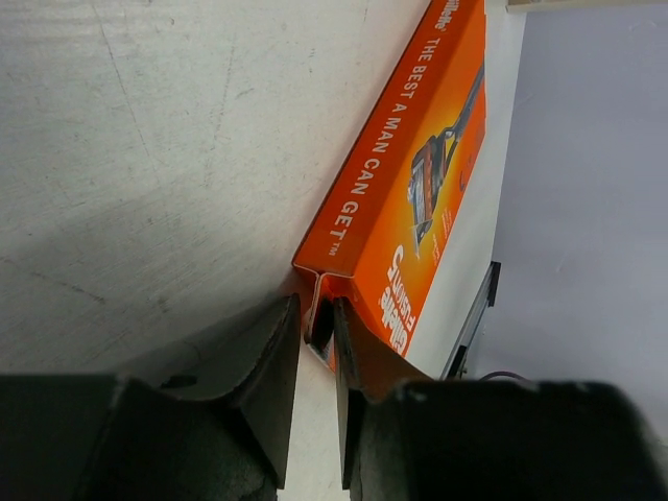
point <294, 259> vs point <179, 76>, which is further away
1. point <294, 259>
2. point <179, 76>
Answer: 1
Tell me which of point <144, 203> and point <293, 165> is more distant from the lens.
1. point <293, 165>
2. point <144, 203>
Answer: 1
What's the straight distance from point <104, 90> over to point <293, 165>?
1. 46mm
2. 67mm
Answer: 2
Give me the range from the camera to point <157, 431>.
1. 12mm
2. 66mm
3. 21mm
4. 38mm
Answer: 4
